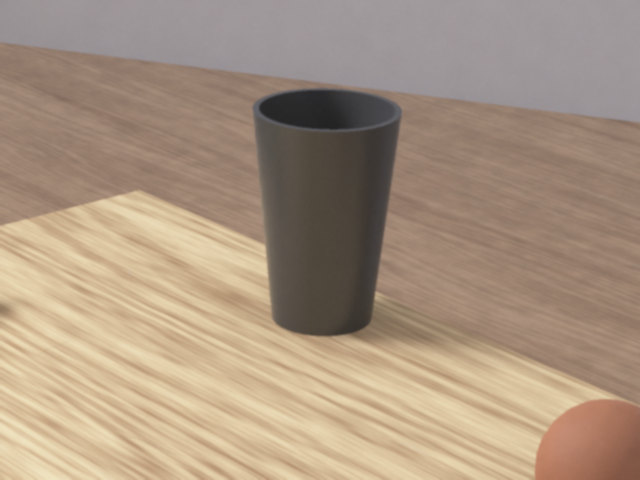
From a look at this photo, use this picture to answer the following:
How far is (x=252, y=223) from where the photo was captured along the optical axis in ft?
11.944

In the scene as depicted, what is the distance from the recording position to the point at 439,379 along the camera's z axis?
874mm

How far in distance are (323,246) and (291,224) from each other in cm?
1.9

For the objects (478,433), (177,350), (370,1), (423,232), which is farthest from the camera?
(370,1)

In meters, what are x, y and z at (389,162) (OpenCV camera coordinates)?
(0.034, -0.038, 0.895)

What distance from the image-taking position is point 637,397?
2942mm

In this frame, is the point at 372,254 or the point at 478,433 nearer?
the point at 478,433

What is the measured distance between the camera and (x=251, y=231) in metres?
3.598

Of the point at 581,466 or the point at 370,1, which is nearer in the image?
the point at 581,466

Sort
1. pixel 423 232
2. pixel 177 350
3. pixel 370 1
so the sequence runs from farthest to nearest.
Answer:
1. pixel 370 1
2. pixel 423 232
3. pixel 177 350

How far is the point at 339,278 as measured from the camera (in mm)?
904

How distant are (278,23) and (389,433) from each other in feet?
12.510

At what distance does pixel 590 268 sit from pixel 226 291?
2.554 metres

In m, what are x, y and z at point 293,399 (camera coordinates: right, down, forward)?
(-0.012, 0.073, 0.849)

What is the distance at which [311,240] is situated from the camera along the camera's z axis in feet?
2.932

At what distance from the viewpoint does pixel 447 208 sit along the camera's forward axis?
3.751m

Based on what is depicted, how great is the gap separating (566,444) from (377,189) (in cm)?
21.8

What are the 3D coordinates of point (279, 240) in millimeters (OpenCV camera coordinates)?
(-20, 0, 903)

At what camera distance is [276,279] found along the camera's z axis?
916mm

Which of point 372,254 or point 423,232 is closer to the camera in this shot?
point 372,254

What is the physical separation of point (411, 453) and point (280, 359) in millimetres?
112

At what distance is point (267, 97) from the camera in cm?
91.8

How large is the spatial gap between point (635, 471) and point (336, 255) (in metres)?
0.238
